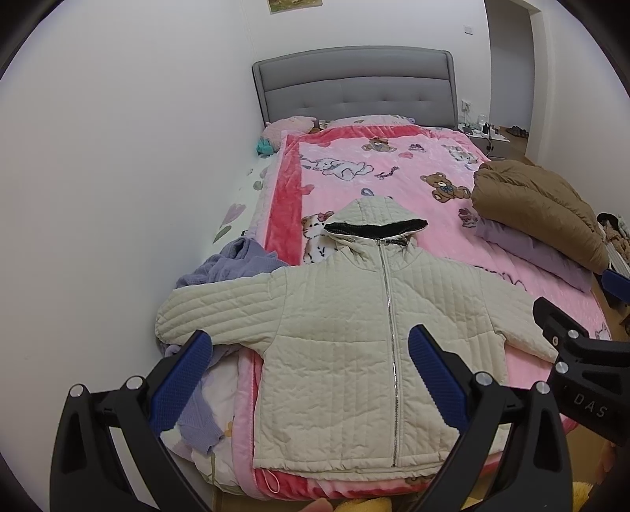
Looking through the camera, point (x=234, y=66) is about 108.1 centimeters away.
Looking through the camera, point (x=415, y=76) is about 132.1 centimeters away.
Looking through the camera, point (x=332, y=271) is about 60.9 centimeters away.
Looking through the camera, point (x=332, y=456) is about 35.4 centimeters away.
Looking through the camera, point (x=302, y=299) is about 54.9 centimeters away.
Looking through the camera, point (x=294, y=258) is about 73.8 centimeters away.
